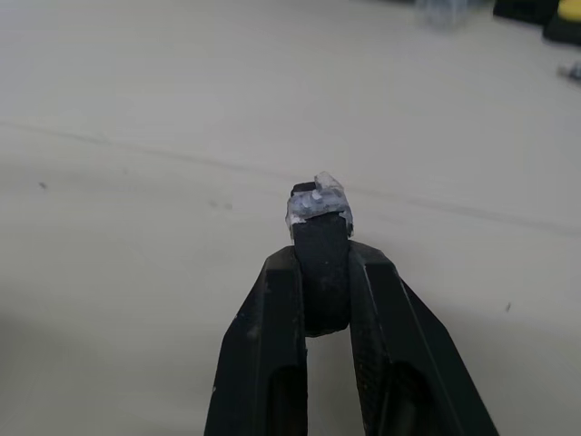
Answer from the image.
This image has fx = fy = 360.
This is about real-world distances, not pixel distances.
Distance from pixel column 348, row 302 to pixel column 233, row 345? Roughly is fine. 30 mm.
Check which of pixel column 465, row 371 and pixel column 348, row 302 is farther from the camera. Pixel column 348, row 302.
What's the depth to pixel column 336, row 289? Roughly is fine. 82 mm.
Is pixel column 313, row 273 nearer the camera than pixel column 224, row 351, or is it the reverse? Pixel column 224, row 351.
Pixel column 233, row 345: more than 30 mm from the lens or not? Yes.
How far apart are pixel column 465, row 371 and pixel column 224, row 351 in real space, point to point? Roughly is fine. 42 mm.
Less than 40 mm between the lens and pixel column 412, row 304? No.
